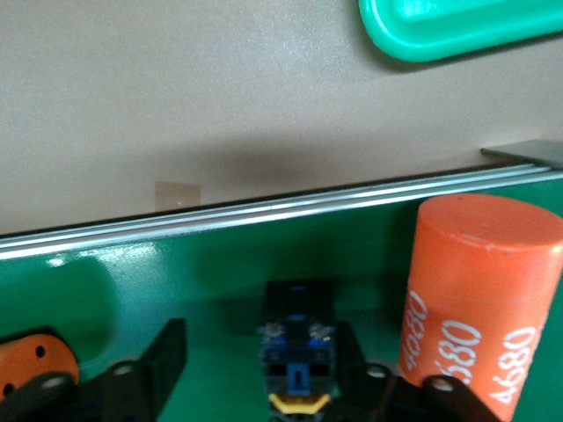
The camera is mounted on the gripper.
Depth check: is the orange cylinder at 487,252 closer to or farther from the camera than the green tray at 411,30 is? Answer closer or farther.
Closer.
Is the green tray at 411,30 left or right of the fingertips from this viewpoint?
Right.
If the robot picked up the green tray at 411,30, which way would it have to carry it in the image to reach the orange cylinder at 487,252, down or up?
Down.
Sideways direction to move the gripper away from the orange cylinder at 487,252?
Left.
